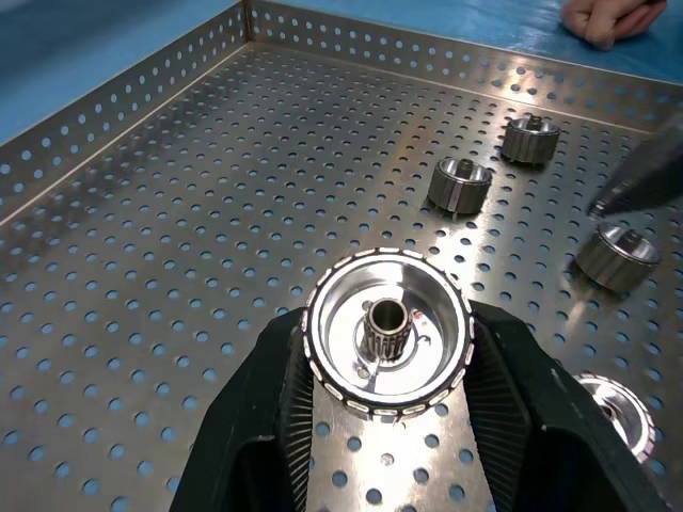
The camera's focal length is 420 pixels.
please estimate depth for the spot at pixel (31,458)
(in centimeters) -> 19.2 cm
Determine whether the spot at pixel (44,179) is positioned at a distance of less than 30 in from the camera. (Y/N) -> Y
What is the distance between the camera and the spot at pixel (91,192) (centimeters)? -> 29.9 cm
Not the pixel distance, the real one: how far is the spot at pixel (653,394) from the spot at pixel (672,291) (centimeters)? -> 7.5 cm
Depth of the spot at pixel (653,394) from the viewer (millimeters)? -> 214 mm
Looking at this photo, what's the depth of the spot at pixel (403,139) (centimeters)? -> 34.2 cm
